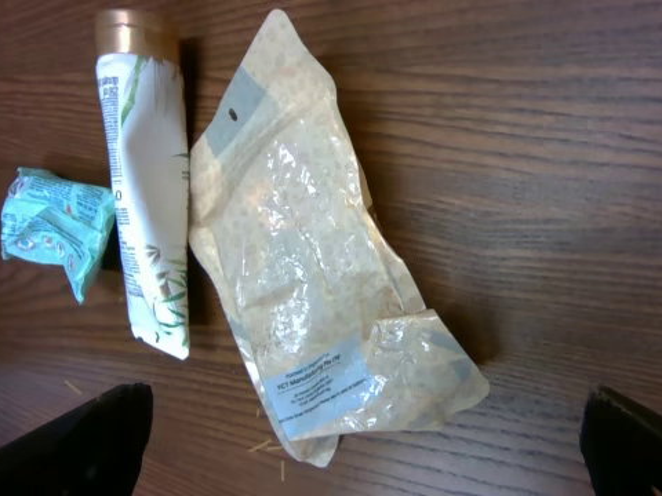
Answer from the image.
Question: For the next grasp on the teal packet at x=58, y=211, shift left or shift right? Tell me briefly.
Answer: The teal packet at x=58, y=211? left.

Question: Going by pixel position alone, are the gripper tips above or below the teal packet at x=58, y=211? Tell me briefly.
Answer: In the image, the gripper tips are below the teal packet at x=58, y=211.

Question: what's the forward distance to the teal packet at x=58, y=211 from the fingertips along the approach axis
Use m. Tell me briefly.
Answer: That'd be 0.232 metres.

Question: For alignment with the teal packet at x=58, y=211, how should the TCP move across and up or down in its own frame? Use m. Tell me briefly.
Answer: Move the gripper 0.224 metres left and 0.041 metres down.

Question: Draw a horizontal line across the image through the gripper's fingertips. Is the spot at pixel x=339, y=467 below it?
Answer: Yes.

